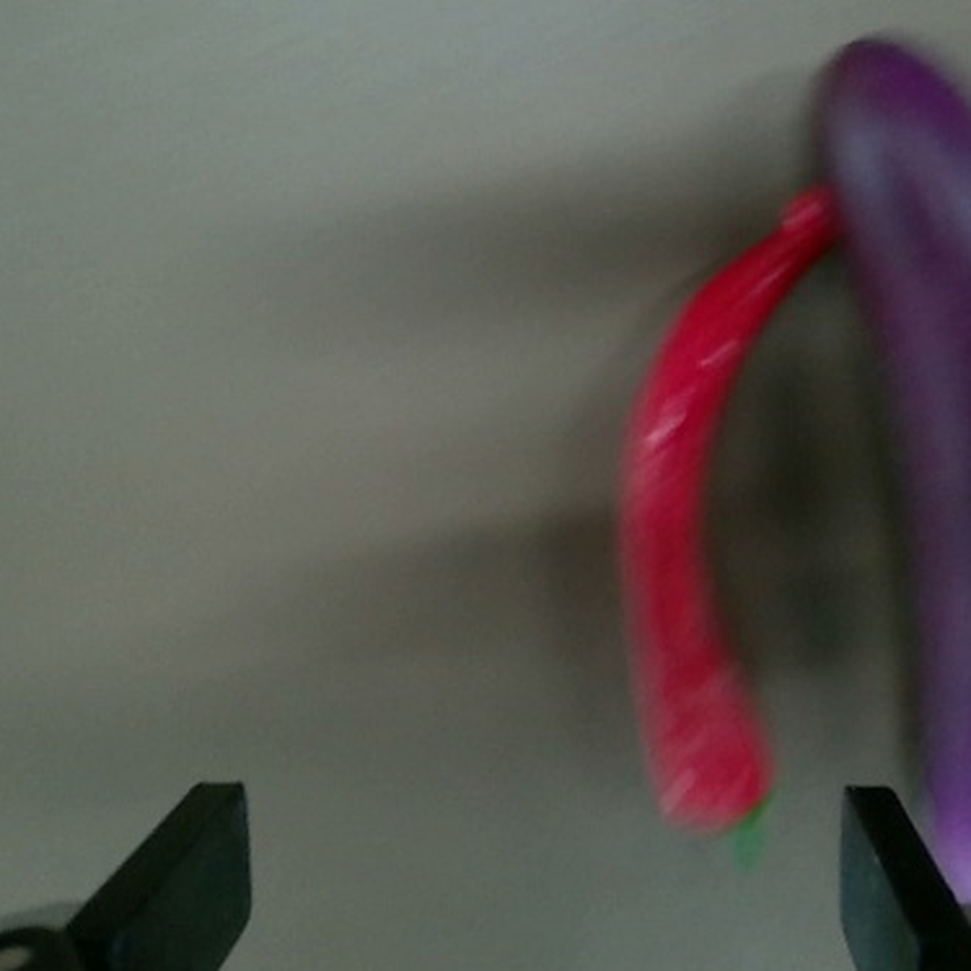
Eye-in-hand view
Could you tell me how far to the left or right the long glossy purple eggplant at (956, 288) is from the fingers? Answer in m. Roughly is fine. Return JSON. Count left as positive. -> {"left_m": -0.08}
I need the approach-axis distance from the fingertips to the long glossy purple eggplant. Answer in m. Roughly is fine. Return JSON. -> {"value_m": 0.05}
